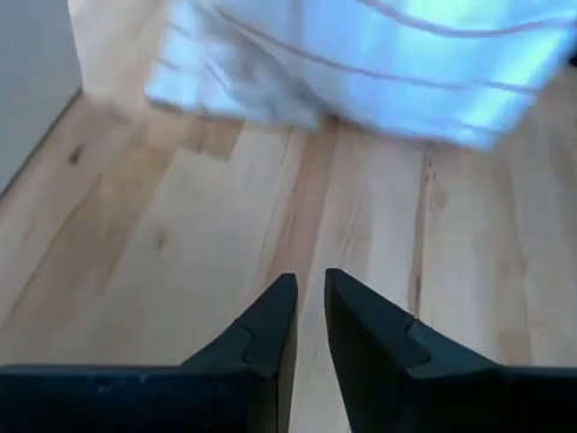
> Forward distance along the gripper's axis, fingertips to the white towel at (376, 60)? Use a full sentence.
The approach-axis offset between the TCP and the white towel at (376, 60) is 9.3 in.
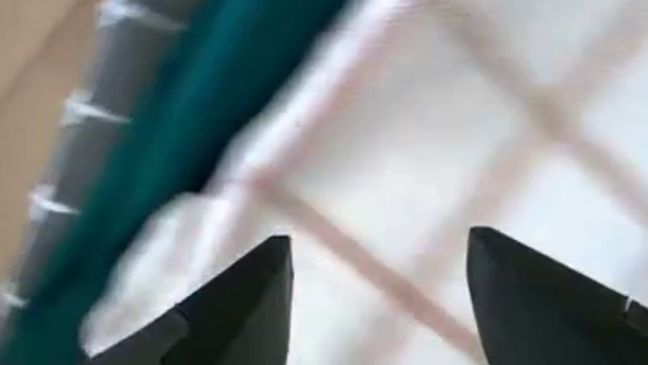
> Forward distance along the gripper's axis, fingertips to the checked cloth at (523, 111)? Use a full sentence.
The approach-axis offset between the TCP and the checked cloth at (523, 111) is 5.8 in.
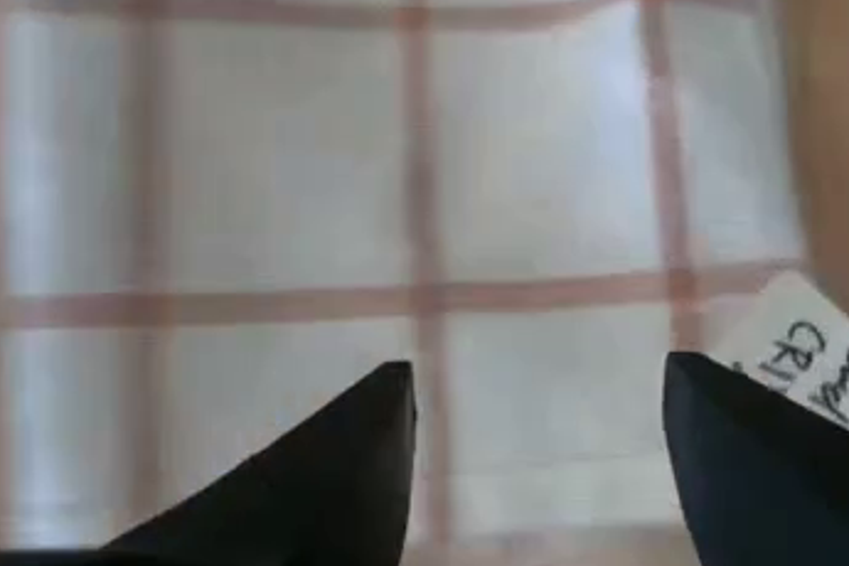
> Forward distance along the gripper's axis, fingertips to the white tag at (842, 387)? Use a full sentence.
The approach-axis offset between the TCP and the white tag at (842, 387) is 2.6 in.
